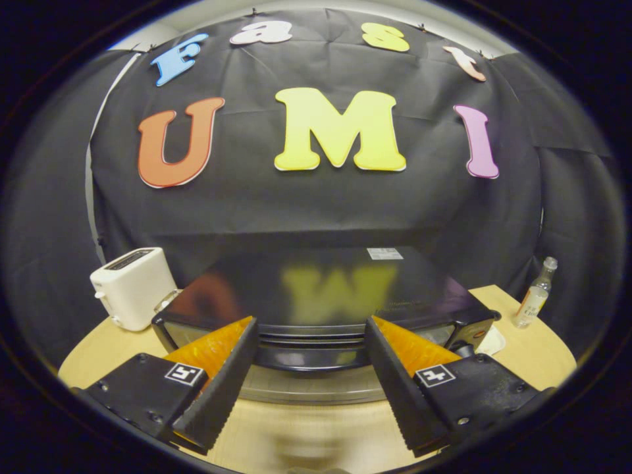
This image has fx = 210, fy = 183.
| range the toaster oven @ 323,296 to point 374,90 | 0.664 metres |
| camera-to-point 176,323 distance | 0.148 metres |
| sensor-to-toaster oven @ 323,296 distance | 0.206 metres |
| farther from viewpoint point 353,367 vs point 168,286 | point 168,286 |
